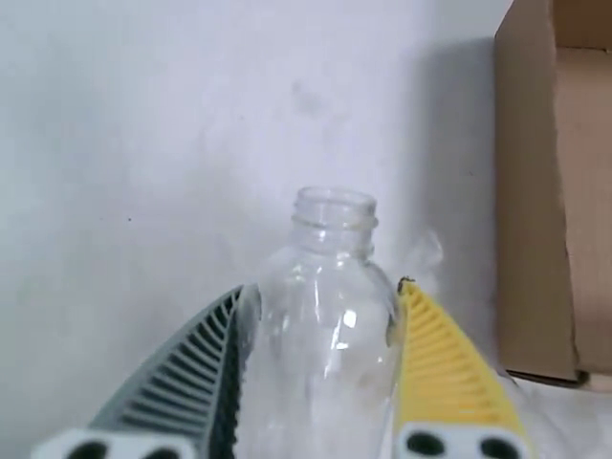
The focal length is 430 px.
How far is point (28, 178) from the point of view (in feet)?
0.705

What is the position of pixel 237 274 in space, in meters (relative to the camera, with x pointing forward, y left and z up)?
(0.198, 0.032, -0.021)

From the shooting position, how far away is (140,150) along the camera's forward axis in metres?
0.220

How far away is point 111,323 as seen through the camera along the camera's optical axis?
192mm

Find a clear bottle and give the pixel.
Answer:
[333,325]

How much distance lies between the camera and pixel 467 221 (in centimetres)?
20.2

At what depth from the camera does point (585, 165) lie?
0.203 metres

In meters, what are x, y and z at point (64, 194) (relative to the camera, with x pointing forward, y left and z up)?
(0.212, 0.119, 0.017)

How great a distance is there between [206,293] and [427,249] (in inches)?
4.03

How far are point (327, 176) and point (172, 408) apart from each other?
144 mm

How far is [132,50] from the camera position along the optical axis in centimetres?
23.9

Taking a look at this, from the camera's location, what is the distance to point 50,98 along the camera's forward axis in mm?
230

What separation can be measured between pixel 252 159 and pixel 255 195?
0.065 feet

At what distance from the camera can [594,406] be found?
0.173 metres

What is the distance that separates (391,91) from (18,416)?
0.230m
